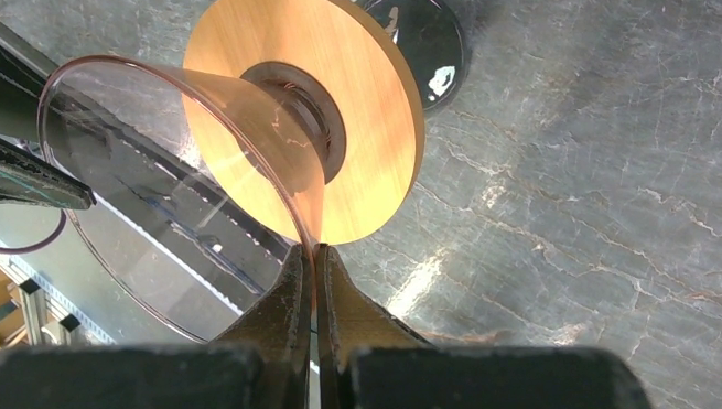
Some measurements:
Query: Say the depth of the spot at x=386, y=64.
Result: 17.3 cm.
Query: Can you tell how far the spot at x=163, y=202 is from the camera?
Result: 18.2 cm.
Query: Please estimate how far the spot at x=601, y=60 lies from the spot at x=275, y=115.
Result: 20.7 cm.
Query: how far away is the spot at x=601, y=60 from the camera in this shot
Result: 27.1 cm.
Query: Is the spot at x=275, y=115 at a shallower depth than the spot at x=323, y=54?
Result: Yes.
Query: Estimate how far from the lens the spot at x=409, y=284 is.
Result: 41.9 cm.
Query: What's the camera's distance to the spot at x=656, y=329?
Result: 33.8 cm.
Query: What distance separates the spot at x=386, y=64 from the spot at x=323, y=54?
Result: 2.6 cm.
